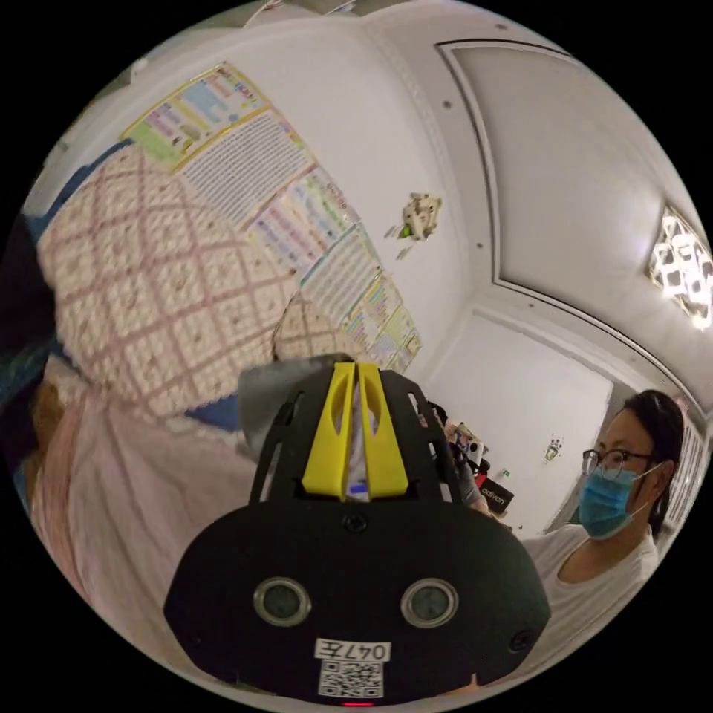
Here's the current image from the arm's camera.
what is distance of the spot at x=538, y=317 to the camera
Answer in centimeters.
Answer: 285.7 cm
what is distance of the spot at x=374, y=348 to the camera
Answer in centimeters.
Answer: 231.8 cm
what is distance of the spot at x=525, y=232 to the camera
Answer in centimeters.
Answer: 182.6 cm
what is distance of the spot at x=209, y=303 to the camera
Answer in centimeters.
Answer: 61.1 cm
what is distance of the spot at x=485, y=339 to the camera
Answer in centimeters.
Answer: 337.1 cm
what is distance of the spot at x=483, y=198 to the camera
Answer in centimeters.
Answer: 175.7 cm
